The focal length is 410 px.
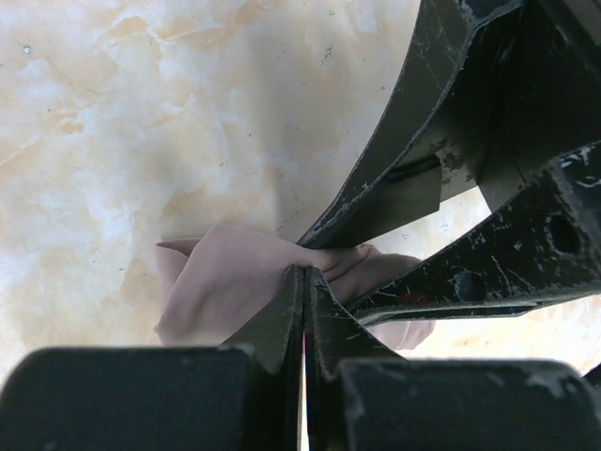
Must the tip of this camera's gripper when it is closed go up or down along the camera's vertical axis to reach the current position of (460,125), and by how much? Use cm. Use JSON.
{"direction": "up", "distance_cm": 4.6}

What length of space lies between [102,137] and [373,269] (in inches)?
4.52

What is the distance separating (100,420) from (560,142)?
0.306ft

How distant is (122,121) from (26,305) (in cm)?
7.4

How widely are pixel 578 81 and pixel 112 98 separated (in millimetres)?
148

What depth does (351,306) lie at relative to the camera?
0.14 meters

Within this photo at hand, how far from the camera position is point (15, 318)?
139 millimetres

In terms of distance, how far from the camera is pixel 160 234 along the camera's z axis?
0.16 metres

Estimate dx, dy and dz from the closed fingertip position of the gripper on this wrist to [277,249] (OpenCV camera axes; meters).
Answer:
(-0.010, -0.011, 0.001)

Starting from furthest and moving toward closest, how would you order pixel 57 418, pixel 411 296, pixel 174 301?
pixel 174 301 → pixel 411 296 → pixel 57 418

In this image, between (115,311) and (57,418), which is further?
(115,311)

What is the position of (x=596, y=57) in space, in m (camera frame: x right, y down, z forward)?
(0.048, -0.027, 0.065)

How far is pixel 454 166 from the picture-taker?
0.13 metres

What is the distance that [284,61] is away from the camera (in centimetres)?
18.3

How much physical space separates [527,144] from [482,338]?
16.5 cm

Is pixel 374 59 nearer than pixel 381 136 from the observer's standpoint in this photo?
No

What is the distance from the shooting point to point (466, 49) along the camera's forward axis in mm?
80

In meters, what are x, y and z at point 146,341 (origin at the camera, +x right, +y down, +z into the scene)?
(-0.060, 0.045, 0.157)

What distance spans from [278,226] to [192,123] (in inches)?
2.21

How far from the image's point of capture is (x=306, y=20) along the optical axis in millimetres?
188

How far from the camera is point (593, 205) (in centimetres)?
6.0

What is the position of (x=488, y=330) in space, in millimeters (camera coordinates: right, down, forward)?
(110, 61, 235)

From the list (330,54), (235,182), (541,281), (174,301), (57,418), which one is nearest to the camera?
(57,418)

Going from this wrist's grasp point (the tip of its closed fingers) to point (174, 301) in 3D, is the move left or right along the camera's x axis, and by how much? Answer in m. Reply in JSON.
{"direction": "left", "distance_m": 0.044}

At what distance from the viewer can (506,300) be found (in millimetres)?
87

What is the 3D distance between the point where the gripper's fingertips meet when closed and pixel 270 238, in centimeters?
2.0

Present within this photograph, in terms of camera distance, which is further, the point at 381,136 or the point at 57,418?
the point at 381,136
